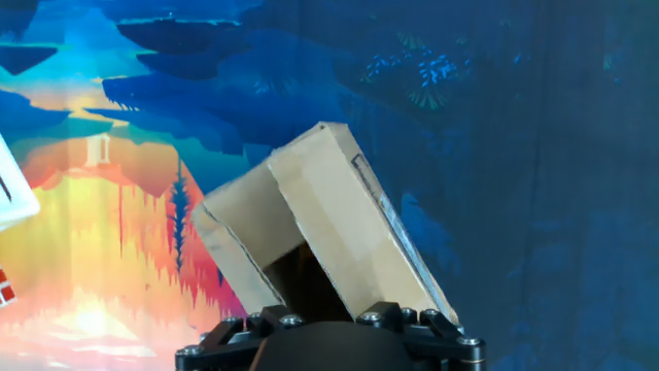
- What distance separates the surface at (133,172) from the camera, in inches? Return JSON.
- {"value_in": 17.8}
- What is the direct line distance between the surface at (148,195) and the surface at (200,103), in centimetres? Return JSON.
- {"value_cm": 10.3}
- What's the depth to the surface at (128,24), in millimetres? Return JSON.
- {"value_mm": 435}
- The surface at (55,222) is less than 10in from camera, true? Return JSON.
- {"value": false}
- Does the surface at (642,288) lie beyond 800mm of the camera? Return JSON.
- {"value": false}
